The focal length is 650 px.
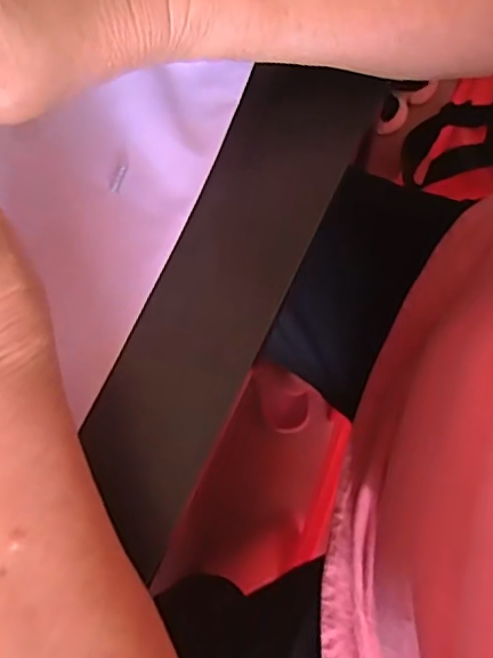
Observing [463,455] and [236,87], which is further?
[236,87]

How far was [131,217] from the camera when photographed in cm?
29.6

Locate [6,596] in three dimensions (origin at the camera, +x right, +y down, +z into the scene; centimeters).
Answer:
(-6.4, 6.9, 19.5)

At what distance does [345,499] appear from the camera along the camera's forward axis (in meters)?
0.435

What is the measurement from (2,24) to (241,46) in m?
0.099

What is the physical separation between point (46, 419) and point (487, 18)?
0.238m

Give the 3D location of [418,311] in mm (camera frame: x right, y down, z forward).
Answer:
(107, -14, 412)

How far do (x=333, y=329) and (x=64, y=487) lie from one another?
0.305m

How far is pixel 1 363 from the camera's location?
20.5cm

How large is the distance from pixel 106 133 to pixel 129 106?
1.7 centimetres

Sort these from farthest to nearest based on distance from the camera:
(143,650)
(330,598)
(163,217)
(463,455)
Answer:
(330,598) → (163,217) → (463,455) → (143,650)

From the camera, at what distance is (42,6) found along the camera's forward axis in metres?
0.192

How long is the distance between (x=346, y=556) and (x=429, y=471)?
148 millimetres

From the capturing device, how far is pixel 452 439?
11.14 inches

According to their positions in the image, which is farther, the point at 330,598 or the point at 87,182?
the point at 330,598

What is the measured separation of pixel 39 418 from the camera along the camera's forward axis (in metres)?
0.210

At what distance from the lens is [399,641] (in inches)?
12.07

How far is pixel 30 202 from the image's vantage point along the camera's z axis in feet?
0.967

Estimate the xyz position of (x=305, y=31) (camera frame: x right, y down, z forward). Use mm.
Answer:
(24, -122, 249)

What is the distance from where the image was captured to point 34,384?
212 millimetres

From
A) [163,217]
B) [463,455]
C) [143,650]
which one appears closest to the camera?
[143,650]

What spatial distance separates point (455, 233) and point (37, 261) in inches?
10.94
